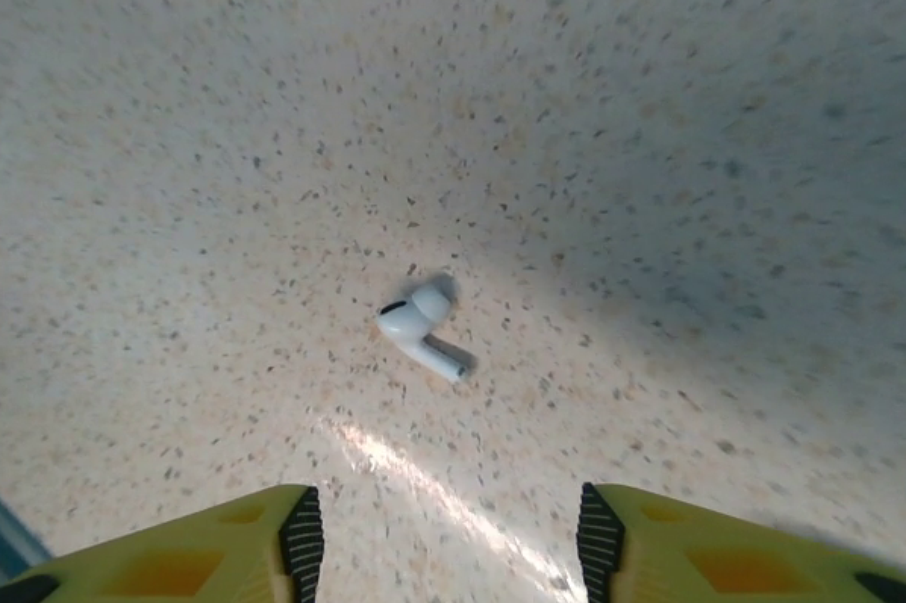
I need to know whether the loose earbud near 420,321 is less than 7 cm from the hand's fingertips.
Answer:
no
